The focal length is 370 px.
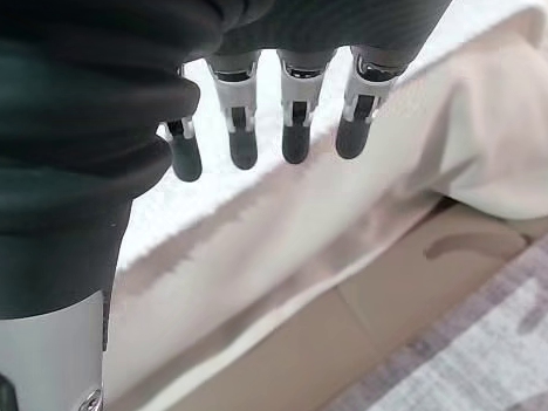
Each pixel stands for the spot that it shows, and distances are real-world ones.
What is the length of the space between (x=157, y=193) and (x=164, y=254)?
4.4cm

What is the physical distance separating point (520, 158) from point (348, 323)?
0.28 m

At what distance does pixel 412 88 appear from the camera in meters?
0.33

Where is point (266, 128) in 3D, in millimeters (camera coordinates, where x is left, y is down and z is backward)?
(6, -58, -282)

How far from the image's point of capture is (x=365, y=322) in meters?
0.40

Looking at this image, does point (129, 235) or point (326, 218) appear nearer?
point (129, 235)

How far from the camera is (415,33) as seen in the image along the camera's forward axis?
0.314ft

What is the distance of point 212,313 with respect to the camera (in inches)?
12.40

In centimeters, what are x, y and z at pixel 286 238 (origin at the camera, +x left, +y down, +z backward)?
(-1.1, 2.9, -32.0)

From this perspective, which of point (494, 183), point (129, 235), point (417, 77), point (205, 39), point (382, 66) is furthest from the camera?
point (494, 183)

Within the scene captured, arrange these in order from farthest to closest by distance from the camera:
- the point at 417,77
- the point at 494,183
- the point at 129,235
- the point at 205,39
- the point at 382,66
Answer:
1. the point at 494,183
2. the point at 417,77
3. the point at 129,235
4. the point at 382,66
5. the point at 205,39

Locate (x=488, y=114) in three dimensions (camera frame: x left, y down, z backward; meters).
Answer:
(-0.226, -0.095, -0.407)

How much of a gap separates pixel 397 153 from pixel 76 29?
1.105 ft

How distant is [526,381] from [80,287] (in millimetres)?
727

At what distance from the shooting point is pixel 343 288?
40.3 cm

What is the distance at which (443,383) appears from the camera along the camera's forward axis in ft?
1.89

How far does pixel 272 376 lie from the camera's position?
1.191ft

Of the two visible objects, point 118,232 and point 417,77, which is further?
point 417,77

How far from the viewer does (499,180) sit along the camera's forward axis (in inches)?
17.74

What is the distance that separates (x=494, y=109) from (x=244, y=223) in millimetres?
308

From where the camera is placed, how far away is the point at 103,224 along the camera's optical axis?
0.06m

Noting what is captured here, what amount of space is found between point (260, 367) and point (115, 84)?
14.13 inches

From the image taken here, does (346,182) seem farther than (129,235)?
Yes
